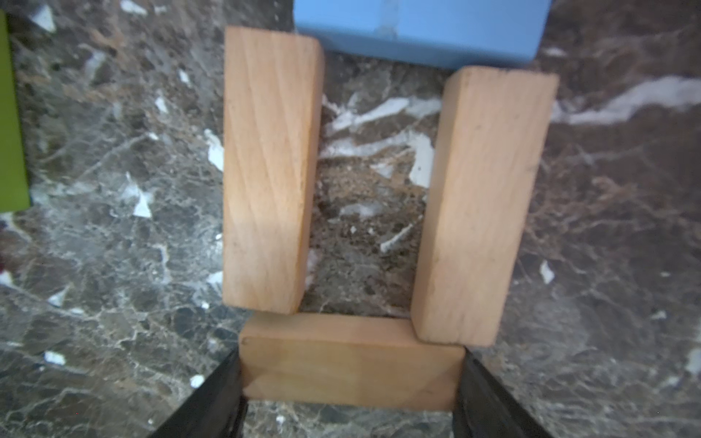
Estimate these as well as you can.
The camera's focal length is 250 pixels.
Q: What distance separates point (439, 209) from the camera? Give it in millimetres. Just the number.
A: 71
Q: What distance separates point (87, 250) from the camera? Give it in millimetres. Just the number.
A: 95
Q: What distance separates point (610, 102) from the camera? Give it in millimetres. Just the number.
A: 74
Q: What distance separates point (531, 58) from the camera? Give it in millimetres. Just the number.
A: 61
